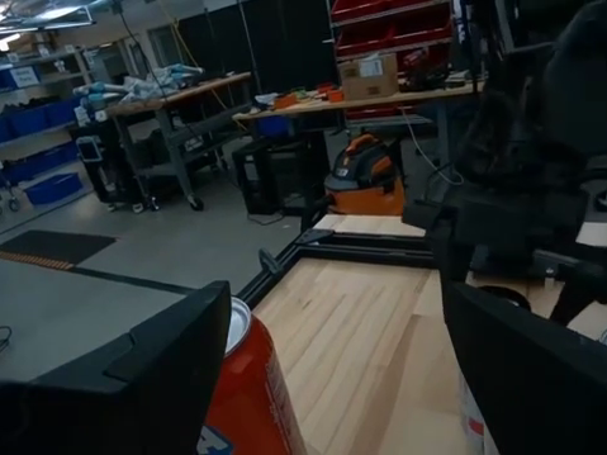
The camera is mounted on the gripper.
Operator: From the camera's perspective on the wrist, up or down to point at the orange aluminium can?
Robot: Down
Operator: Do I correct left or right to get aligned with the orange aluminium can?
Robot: Left
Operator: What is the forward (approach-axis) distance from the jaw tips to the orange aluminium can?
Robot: 4.6 centimeters
